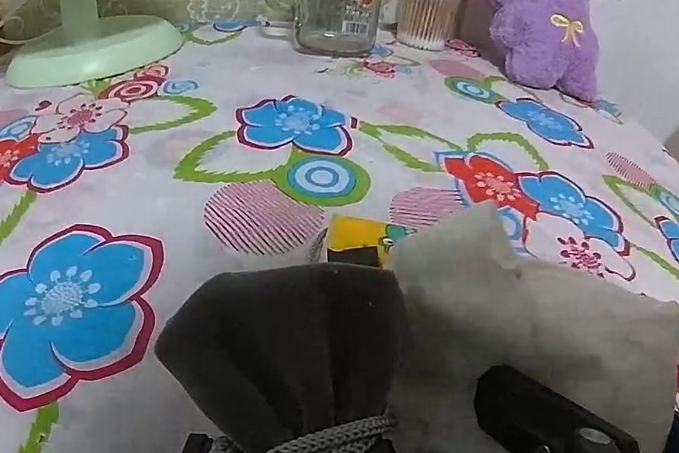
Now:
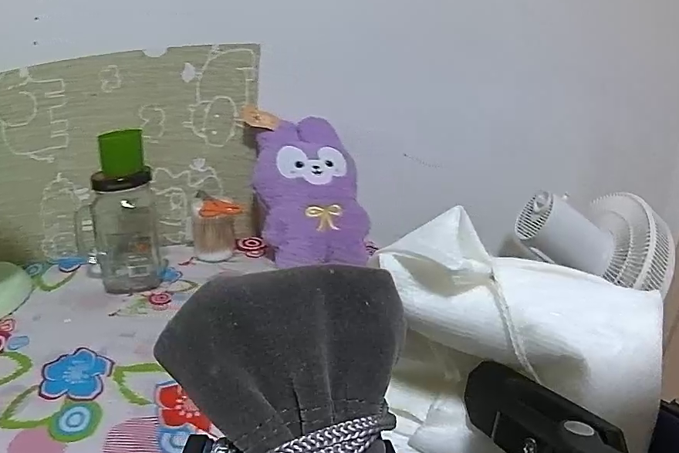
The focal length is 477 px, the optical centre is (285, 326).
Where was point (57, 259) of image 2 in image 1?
[208, 21]
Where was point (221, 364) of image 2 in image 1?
moved
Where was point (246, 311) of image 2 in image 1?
moved
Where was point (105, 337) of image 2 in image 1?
[322, 91]
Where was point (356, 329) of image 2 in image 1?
moved
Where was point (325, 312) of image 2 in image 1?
moved
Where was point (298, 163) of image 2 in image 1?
out of view
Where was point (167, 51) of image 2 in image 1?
out of view
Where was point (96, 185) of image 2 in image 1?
out of view
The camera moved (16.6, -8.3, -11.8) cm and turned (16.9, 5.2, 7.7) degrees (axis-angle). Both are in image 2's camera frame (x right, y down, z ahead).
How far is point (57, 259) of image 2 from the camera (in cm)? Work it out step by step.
In image 1: (208, 21)
Lens distortion: too large to triangulate
Estimated depth ≈ 63.6 cm
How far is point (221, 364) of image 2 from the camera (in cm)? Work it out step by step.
In image 1: it moved, so can't triangulate
Estimated depth ≈ 9.8 cm
